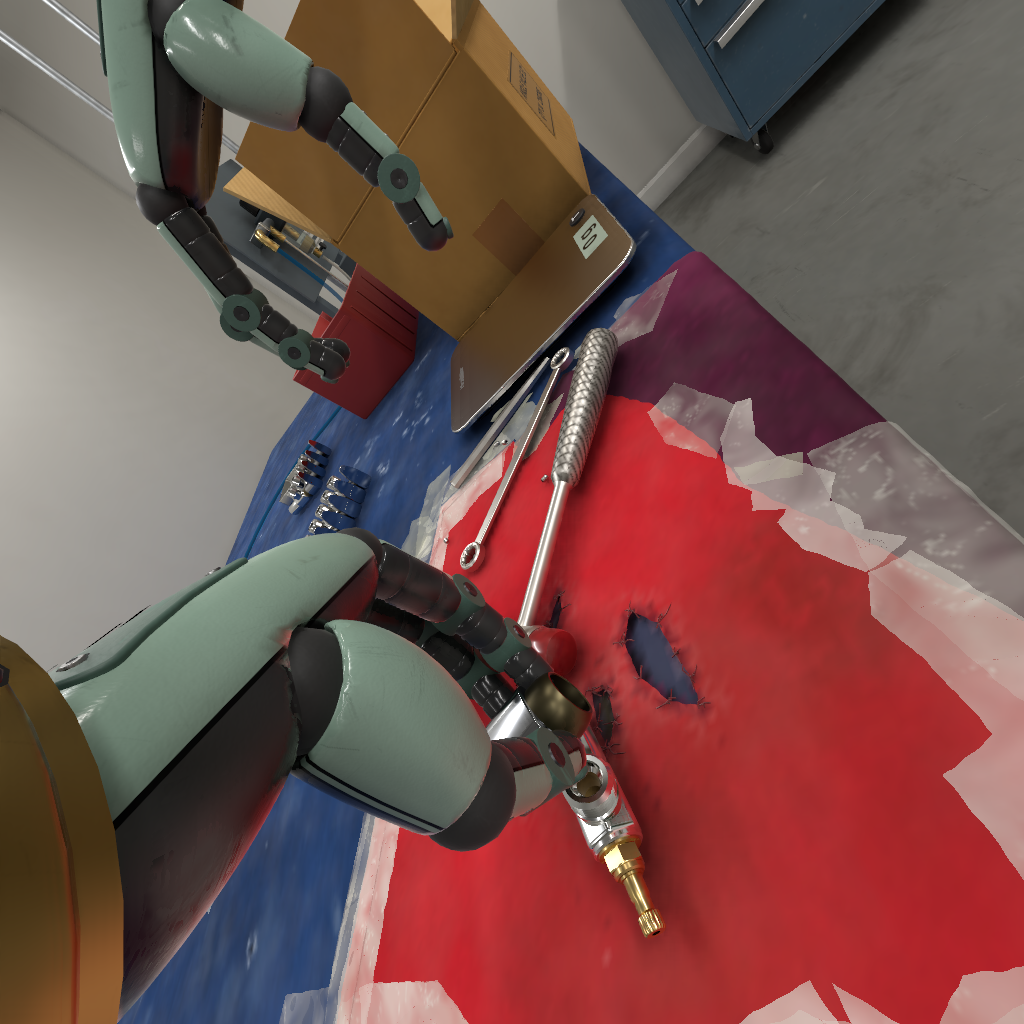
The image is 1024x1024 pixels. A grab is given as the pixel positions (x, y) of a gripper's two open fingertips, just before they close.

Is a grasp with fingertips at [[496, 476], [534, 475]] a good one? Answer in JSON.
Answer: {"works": true}

